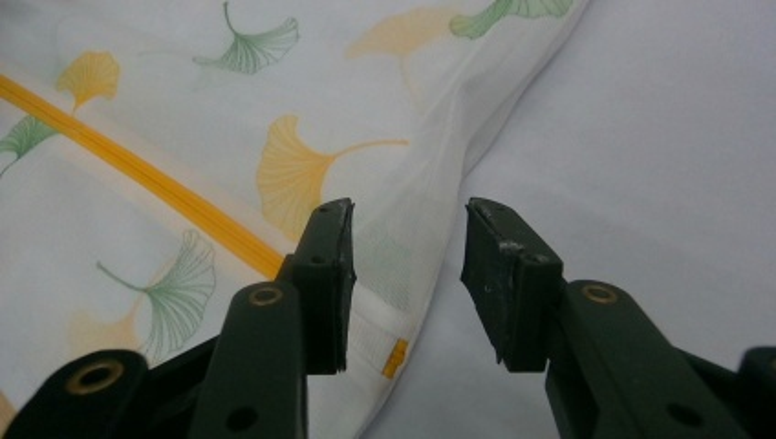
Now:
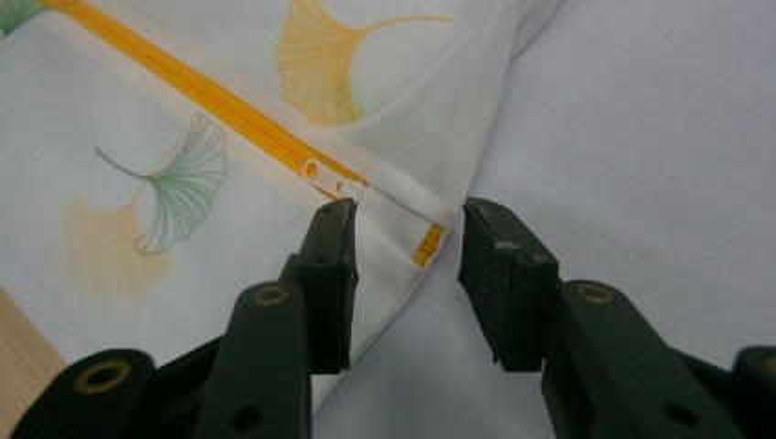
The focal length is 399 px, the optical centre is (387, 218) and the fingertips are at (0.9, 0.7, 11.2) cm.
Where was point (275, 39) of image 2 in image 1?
[256, 163]
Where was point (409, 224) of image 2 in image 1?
[377, 341]
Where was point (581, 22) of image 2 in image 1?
[526, 137]
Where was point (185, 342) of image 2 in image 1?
out of view
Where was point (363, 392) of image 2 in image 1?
out of view
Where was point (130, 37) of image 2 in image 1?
[130, 158]
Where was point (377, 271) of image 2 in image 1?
[354, 382]
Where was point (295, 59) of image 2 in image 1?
[273, 182]
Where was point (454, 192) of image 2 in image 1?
[417, 307]
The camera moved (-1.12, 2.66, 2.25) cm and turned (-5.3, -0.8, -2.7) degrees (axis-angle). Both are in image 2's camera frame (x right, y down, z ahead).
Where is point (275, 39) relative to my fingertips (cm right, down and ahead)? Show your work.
Same point in image 1: (256, 163)
Lens distortion: small
Corrected for the turn = (256, 163) rotated by (5.3, 0.8, 2.7) degrees = (263, 119)
Parallax in y = 119 - 39 = 80 px
Pixels from centre = 119 - 218 = -99 px
Depth = (focal length · move down - pixels from centre · move ahead) / parallax = (399 · 2.66 - (-99) · 2.25) / 80 = (1061.34 - (-222.75)) / 80 = 1284.09 / 80 = 16.1 cm
Right of the camera = (x - centre x) · depth / focal length = (275 - 387) · 16.1 / 399 = -4.5 cm
Down from the camera = (y - centre y) · depth / focal length = (39 - 218) · 16.1 / 399 = -7.2 cm
From the fingertips = (right, down, depth) - fingertips = (-4.5, -7.2, 16.1) - (0.9, 0.7, 11.2) = (-5.4, -7.9, 4.9) cm
Between the fingers? no
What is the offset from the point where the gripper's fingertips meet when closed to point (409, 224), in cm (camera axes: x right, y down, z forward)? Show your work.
Same point in image 1: (377, 341)
Lens distortion: small
Corrected for the turn = (377, 341) rotated by (5.3, 0.8, 2.7) degrees = (378, 301)
Parallax in y = 301 - 224 = 77 px
Pixels from centre = 301 - 218 = 83 px
Depth = (focal length · move down - pixels from centre · move ahead) / parallax = (399 · 2.66 - 83 · 2.25) / 77 = (1061.34 - 186.75) / 77 = 874.59 / 77 = 11.4 cm
Right of the camera = (x - centre x) · depth / focal length = (409 - 387) · 11.4 / 399 = 0.6 cm
Down from the camera = (y - centre y) · depth / focal length = (224 - 218) · 11.4 / 399 = 0.2 cm
From the fingertips = (right, down, depth) - fingertips = (0.6, 0.2, 11.4) - (0.9, 0.7, 11.2) = (-0.3, -0.5, 0.2) cm
Between the fingers? yes
